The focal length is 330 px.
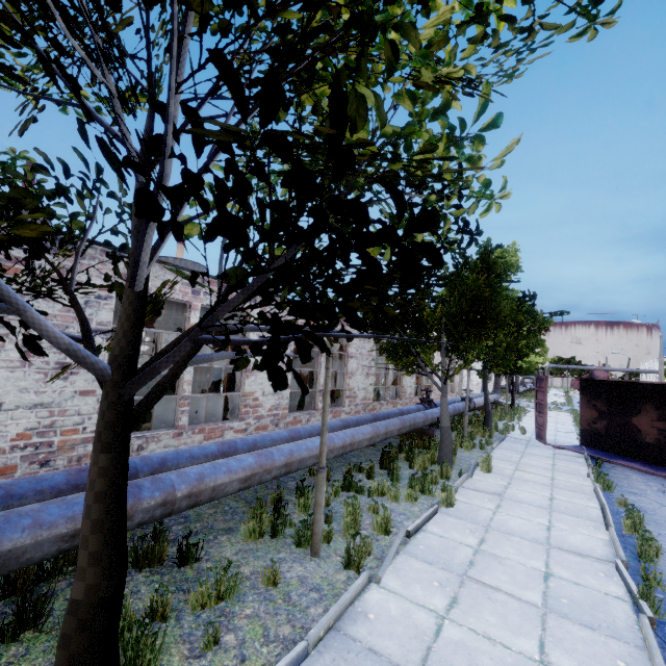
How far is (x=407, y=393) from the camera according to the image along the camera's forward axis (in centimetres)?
2033

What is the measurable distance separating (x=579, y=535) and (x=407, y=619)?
458 centimetres

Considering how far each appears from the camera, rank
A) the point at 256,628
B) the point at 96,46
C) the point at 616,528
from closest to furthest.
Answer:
the point at 96,46
the point at 256,628
the point at 616,528

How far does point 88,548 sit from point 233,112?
10.6ft

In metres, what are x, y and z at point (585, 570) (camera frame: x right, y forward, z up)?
(4.03, 5.32, -3.80)

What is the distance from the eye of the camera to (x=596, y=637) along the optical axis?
13.0 ft

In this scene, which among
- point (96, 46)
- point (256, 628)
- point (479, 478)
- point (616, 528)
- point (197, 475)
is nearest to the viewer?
point (96, 46)

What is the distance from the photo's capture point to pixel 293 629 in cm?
376

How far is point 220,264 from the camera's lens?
3.62 metres

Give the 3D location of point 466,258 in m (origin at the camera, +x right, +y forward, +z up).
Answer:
(4.18, 10.41, 2.33)

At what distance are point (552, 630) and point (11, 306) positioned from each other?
6.36m

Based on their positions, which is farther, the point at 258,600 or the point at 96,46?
the point at 258,600

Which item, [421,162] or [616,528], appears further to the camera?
[616,528]

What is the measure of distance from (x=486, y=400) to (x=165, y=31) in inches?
683

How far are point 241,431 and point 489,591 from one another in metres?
7.05

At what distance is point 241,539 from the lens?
18.1 ft

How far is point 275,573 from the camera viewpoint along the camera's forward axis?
174 inches

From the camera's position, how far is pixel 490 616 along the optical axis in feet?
13.7

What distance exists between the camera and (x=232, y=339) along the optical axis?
2479mm

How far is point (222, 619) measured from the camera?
3820 mm

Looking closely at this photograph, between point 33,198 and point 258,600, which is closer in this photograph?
point 33,198

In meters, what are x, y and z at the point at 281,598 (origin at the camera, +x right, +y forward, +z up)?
(-0.65, 4.22, -3.37)

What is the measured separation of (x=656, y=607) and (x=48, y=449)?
9698 millimetres
